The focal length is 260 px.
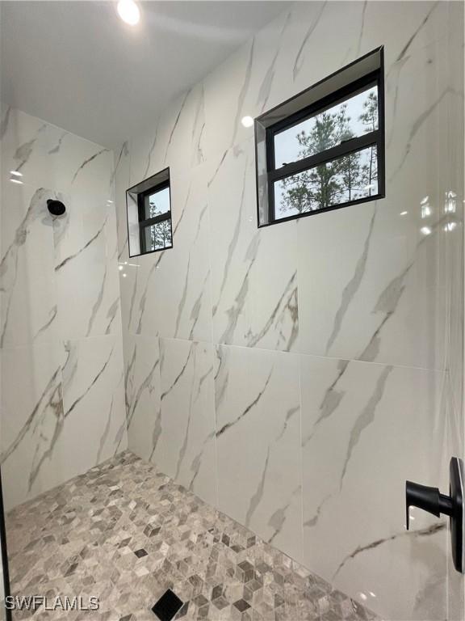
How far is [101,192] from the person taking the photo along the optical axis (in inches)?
88.1

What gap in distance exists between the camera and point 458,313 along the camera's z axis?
46 cm

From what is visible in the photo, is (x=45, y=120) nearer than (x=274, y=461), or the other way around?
(x=274, y=461)

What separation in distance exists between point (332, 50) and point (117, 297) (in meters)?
2.14

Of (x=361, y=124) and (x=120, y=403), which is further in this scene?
(x=120, y=403)

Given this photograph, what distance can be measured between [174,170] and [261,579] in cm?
234

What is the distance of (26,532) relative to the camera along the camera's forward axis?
154 cm

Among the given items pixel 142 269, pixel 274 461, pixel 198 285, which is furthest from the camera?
pixel 142 269

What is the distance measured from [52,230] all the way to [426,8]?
2.31 metres

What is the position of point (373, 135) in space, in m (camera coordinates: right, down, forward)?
(0.59, -0.73, 1.09)

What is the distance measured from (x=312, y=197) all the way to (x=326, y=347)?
73cm

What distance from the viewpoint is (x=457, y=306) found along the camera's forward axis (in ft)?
1.55

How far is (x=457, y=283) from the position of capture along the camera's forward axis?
50cm

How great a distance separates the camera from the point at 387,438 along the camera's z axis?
3.34 feet

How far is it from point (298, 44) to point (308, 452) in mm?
1855

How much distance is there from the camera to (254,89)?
1330 mm

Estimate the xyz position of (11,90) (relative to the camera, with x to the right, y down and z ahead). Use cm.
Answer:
(-137, -136, 162)

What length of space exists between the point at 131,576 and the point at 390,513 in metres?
1.22

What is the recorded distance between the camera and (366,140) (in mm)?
1097

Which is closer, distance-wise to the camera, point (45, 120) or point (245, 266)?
point (245, 266)

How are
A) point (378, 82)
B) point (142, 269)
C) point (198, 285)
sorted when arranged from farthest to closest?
point (142, 269), point (198, 285), point (378, 82)

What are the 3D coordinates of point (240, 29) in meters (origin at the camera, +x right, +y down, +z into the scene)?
(0.04, -1.39, 1.29)

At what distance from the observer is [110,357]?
2.29m
